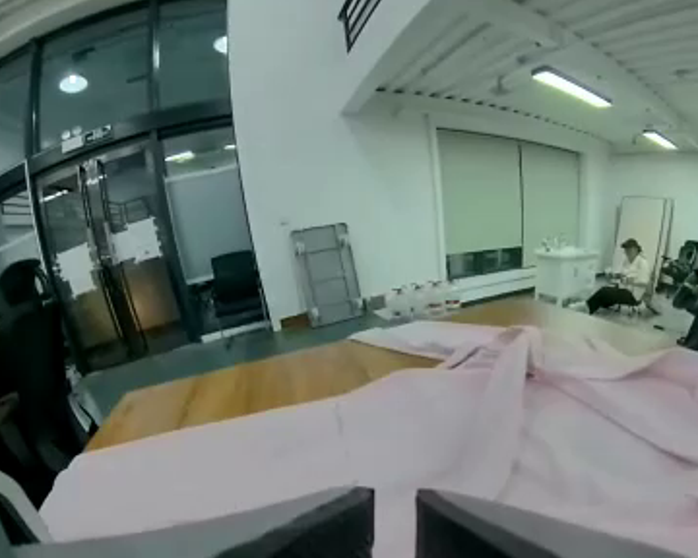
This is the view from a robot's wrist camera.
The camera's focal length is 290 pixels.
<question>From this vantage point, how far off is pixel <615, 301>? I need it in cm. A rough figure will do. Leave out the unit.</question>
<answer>297</answer>
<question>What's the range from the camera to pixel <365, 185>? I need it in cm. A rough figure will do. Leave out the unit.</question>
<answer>358</answer>
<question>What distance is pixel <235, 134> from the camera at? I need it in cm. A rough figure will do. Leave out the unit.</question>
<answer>317</answer>
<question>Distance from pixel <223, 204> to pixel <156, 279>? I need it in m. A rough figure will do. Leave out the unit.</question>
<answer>1.21</answer>
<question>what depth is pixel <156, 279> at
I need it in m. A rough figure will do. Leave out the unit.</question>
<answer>3.36</answer>
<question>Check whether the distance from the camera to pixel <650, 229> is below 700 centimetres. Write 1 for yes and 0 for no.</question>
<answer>1</answer>
